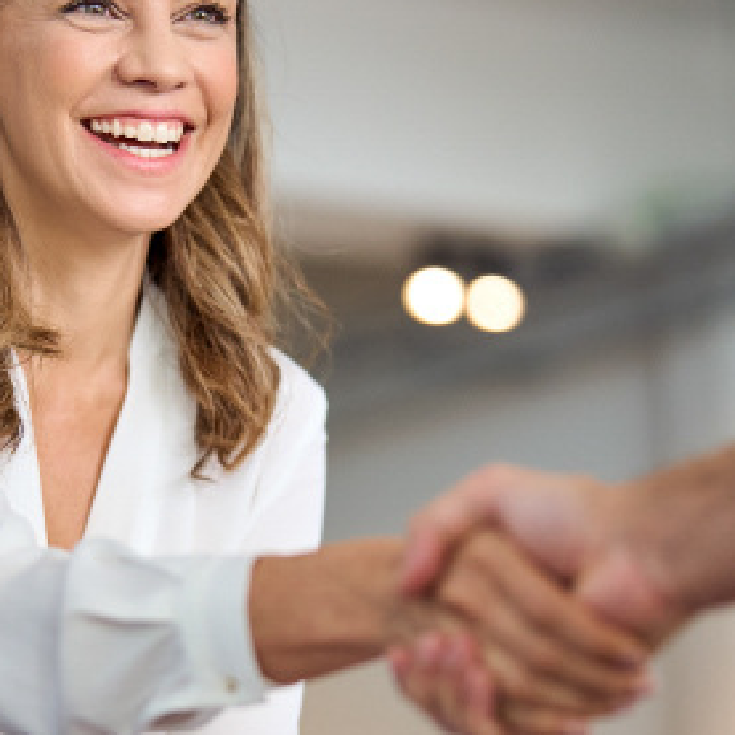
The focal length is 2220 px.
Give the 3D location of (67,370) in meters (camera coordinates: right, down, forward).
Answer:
(-0.23, 0.00, 1.72)

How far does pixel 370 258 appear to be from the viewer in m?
6.01

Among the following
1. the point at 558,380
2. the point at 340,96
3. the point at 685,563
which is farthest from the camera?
the point at 558,380

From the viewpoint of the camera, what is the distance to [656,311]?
6.01 meters

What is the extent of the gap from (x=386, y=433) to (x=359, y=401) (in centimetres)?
15

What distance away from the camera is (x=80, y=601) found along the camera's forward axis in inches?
44.9

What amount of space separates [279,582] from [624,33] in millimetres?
4770

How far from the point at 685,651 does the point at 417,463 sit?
1.03 meters

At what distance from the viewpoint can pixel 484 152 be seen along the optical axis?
5656 millimetres

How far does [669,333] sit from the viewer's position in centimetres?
631

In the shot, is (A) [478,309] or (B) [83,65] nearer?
(B) [83,65]

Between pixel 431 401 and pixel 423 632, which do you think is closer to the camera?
pixel 423 632

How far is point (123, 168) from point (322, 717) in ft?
16.6

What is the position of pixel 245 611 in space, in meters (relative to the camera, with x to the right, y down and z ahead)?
(-0.06, 0.12, 1.13)

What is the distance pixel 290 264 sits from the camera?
2.01m

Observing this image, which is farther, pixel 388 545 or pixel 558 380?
pixel 558 380

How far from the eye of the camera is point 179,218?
6.05 feet

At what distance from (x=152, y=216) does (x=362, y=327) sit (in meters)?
4.64

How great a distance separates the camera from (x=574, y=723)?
3.80 ft

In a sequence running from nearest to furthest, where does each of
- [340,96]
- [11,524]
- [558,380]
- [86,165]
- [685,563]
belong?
[685,563], [11,524], [86,165], [340,96], [558,380]

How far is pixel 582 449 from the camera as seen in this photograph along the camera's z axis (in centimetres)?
637

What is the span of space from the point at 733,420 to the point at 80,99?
455 cm

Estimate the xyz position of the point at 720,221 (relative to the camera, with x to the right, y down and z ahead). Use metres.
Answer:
(0.82, -0.34, 5.27)
